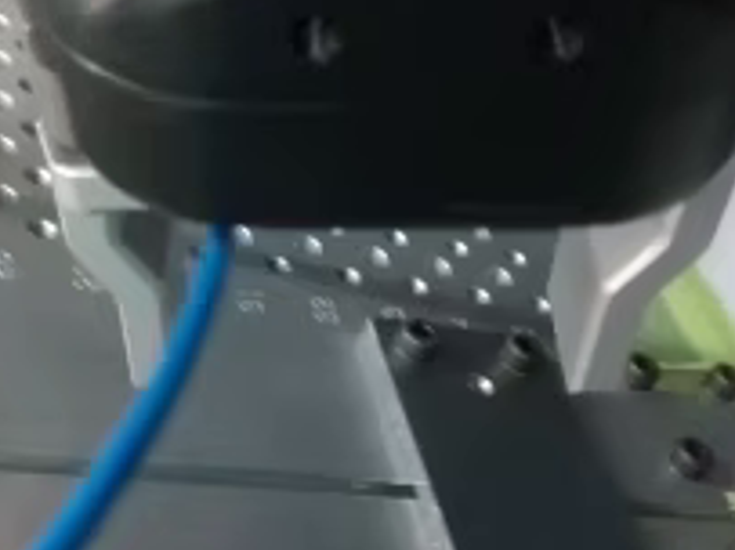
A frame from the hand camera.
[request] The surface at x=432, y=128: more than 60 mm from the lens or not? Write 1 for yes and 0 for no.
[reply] 1
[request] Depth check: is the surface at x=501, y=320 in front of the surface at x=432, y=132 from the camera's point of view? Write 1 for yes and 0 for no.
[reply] 0
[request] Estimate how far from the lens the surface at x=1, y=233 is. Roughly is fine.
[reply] 246 mm
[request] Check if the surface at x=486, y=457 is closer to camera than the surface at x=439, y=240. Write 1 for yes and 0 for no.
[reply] 1
